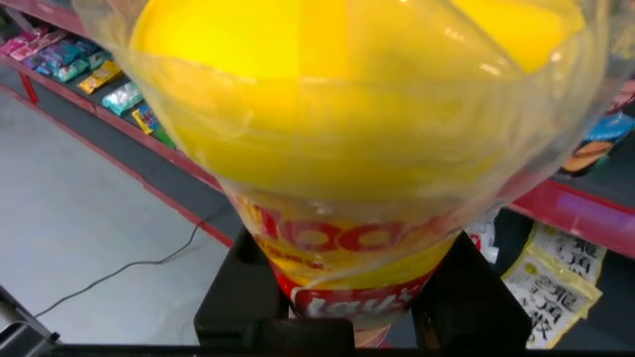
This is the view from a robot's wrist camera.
Q1. Can you tell how far the point at 44,252 is from the camera, in centimeters?
A1. 145cm

Q2. depth of the point at 106,225
Measure in centimeters.
A2. 147cm

Q3. Looking at this photo, would you say the point at 194,265 is nearer to the camera than the point at 114,102?
A3. No

Q4. how far is it the point at 177,261 to the point at 183,295
Measure in centimeters.
A4. 14cm

Q5. Need the farther of the point at 575,282 and the point at 177,261 from the camera.
A5. The point at 177,261

Q6. How far into the scene is the point at 183,295, counting from the camera, in centimeters?
A6. 125cm

